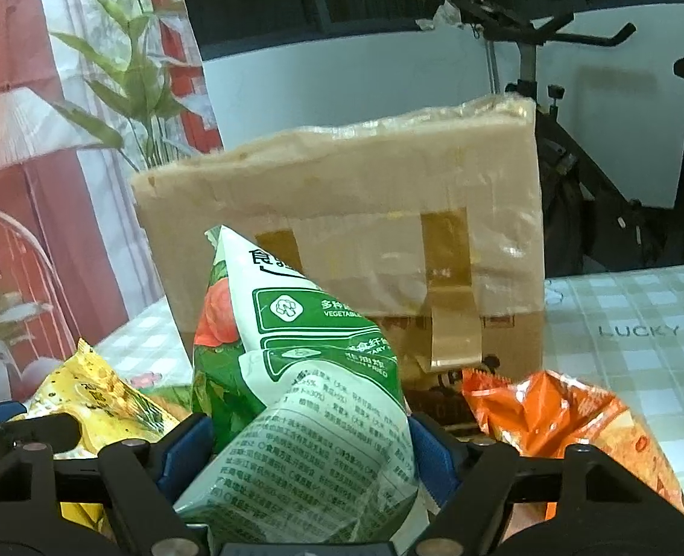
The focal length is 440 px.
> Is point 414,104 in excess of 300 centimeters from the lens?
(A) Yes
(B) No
B
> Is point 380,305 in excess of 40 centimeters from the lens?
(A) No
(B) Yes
A
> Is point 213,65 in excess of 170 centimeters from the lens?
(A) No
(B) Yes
A
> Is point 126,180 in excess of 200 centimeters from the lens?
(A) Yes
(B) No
B
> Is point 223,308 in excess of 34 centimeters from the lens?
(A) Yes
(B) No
B
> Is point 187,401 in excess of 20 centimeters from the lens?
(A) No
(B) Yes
B
